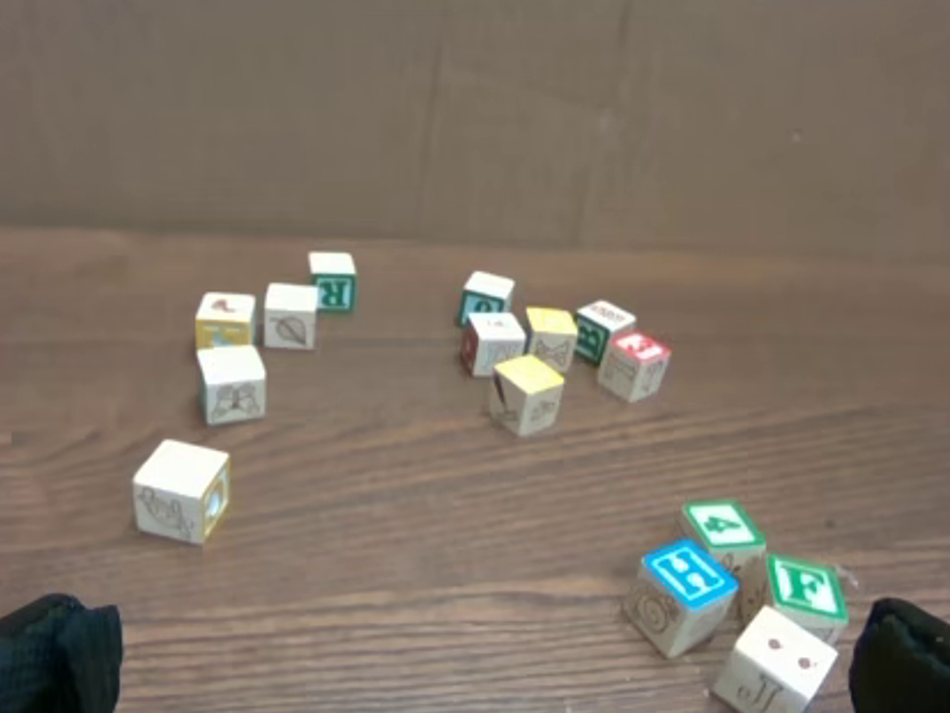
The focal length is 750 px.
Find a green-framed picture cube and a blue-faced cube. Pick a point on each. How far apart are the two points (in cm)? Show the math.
Green-framed picture cube: pixel (332, 267), depth ≈ 49.6 cm
Blue-faced cube: pixel (679, 594), depth ≈ 29.7 cm
Gap across the image ≈ 23.3 cm
Depth gap = 49.6 - 29.7 = 19.9 cm
Straight-line distance = sqrt(gap across the image^2 + depth gap^2) = sqrt(23.3^2 + 19.9^2) = 30.6 cm
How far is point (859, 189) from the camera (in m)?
0.718
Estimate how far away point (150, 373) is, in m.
0.421
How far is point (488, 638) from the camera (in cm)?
30.3
